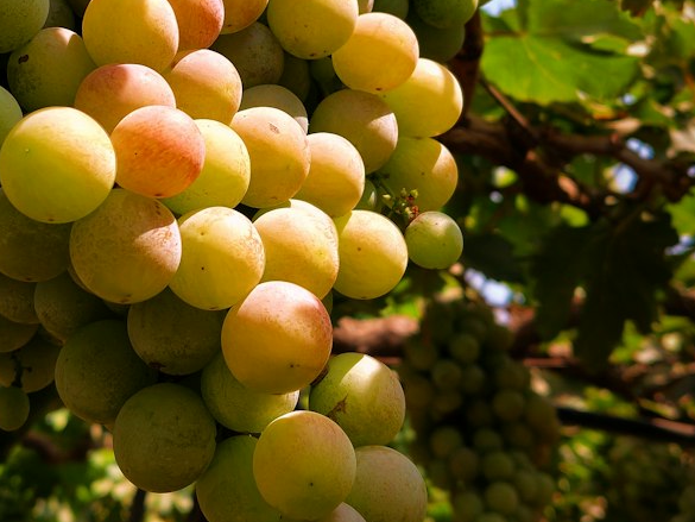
<question>What's the minimum gripper opening that fits around the ripening grape at pixel (164, 436)? (in inches)</question>
<answer>Side to side, the width of the ripening grape at pixel (164, 436) is about 0.8 inches.</answer>
<question>What's the actual width across the green grape at pixel (126, 249)? (in inches)</question>
<answer>The width across the green grape at pixel (126, 249) works out to 0.8 inches.</answer>
<question>How far is the ripening grape at pixel (164, 436) away from the green grape at pixel (126, 249)? (in inches)</question>
<answer>The distance of the ripening grape at pixel (164, 436) from the green grape at pixel (126, 249) is about 1.4 inches.</answer>
